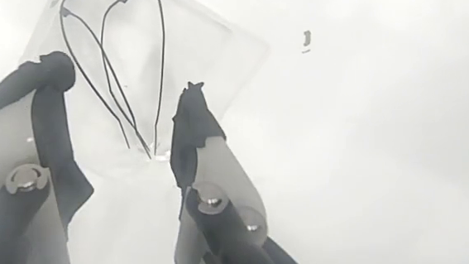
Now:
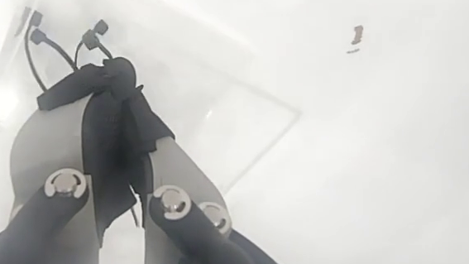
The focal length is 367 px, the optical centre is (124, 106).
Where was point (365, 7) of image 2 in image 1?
[309, 16]
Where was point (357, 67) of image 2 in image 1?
[311, 65]
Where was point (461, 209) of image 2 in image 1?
[424, 198]
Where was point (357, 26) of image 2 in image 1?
[306, 31]
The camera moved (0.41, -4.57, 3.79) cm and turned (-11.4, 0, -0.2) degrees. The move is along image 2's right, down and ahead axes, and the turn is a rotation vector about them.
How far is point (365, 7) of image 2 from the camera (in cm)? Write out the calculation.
In image 1: (309, 16)
Lens distortion: small
Corrected for the turn = (309, 16) rotated by (11.4, 0, 0.2) degrees = (323, -66)
Parallax in y = -66 − 7 = -73 px
Pixels from centre = -66 − 106 = -172 px
Depth = (focal length × move down − pixels from centre × move ahead) / parallax = (367 × (-4.57) − (-172) × 3.79) / (-73) = (-1677.19 − (-651.88)) / (-73) = -1025.31 / (-73) = 14.0 cm
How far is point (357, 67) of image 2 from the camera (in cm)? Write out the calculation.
In image 1: (311, 65)
Lens distortion: small
Corrected for the turn = (311, 65) rotated by (11.4, 0, 0.2) degrees = (319, -11)
Parallax in y = -11 − 67 = -78 px
Pixels from centre = -11 − 106 = -117 px
Depth = (focal length × move down − pixels from centre × move ahead) / parallax = (367 × (-4.57) − (-117) × 3.79) / (-78) = (-1677.19 − (-443.43)) / (-78) = -1233.76 / (-78) = 15.8 cm
